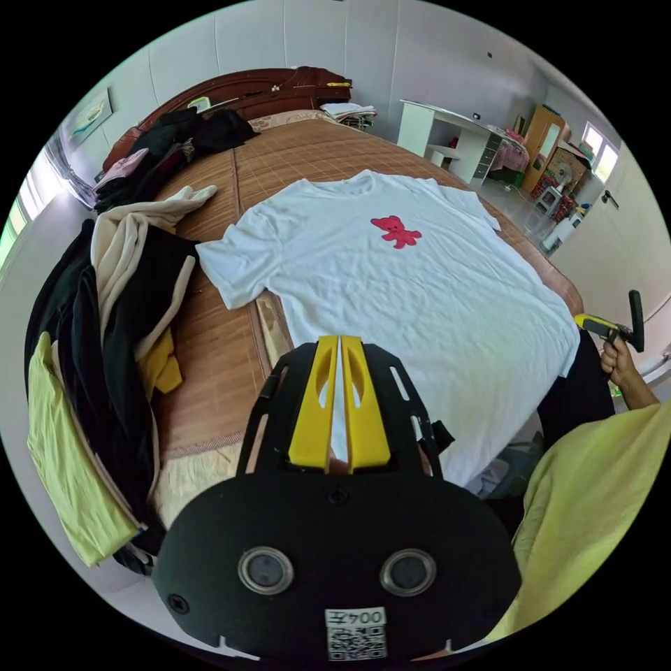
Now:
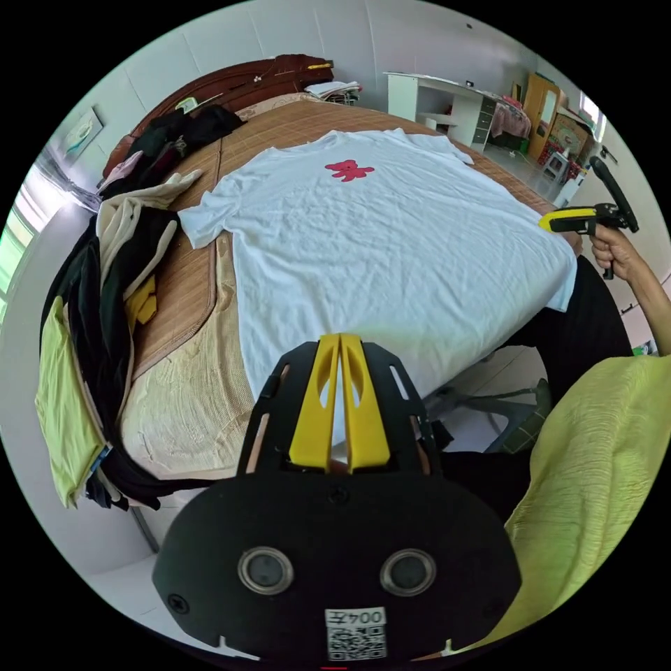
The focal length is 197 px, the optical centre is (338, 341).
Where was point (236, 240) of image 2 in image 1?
[288, 310]
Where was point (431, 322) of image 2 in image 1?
[489, 426]
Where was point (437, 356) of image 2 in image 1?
[489, 450]
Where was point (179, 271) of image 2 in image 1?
[207, 332]
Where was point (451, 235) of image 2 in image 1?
[498, 333]
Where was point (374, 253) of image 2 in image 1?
[444, 356]
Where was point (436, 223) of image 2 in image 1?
[486, 317]
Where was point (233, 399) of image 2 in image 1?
hidden
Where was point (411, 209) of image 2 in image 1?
[464, 297]
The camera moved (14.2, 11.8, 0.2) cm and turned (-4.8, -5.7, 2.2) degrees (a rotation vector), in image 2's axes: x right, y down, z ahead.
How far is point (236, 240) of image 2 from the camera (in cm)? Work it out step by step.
Match in image 1: (288, 310)
Lens distortion: too large to triangulate
Depth by eye: about 31.7 cm
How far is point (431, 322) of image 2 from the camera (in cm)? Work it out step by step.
Match in image 1: (489, 426)
Lens distortion: too large to triangulate
Depth by eye: about 20.5 cm
